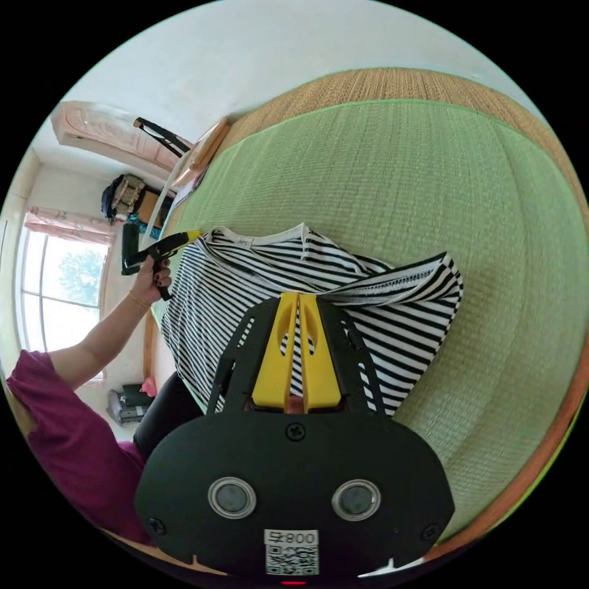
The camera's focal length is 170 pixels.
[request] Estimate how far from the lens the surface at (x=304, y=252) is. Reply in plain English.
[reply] The z-distance from the camera to the surface at (x=304, y=252) is 26.2 centimetres.
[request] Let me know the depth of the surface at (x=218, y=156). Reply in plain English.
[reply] From where the picture was taken, the surface at (x=218, y=156) is about 62.7 centimetres away.
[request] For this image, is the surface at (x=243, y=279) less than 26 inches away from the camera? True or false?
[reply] true
